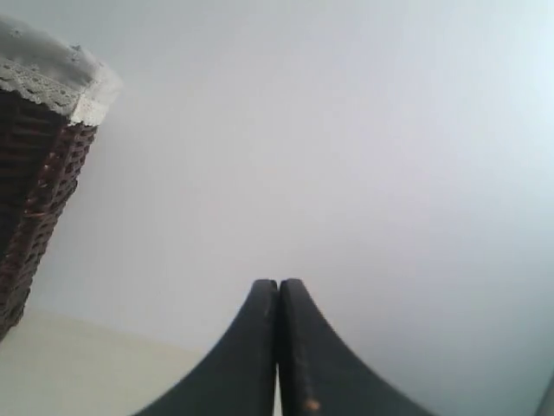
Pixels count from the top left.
The wall near (346, 130) has a depth from the camera of 69.1 centimeters.
The scene depth at pixel (51, 206) is 46.7 centimeters.
The camera's distance to pixel (513, 352) comes out to 86.4 centimeters.
In terms of distance to the camera, between pixel (547, 256) and pixel (246, 201) the larger belongs to pixel (547, 256).
The scene depth at pixel (454, 99) is 71.2 centimeters.
